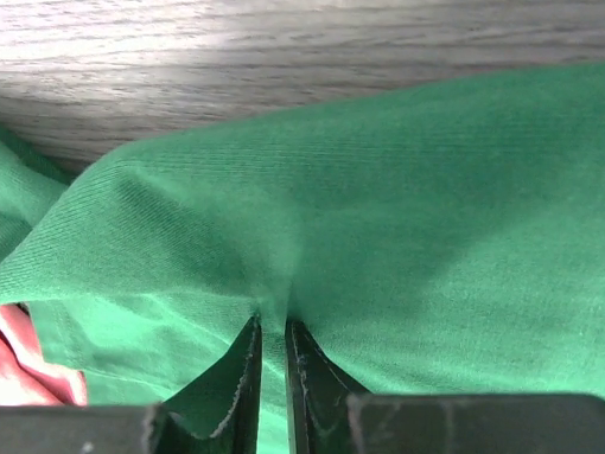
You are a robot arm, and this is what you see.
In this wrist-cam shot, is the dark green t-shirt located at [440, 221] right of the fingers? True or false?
true

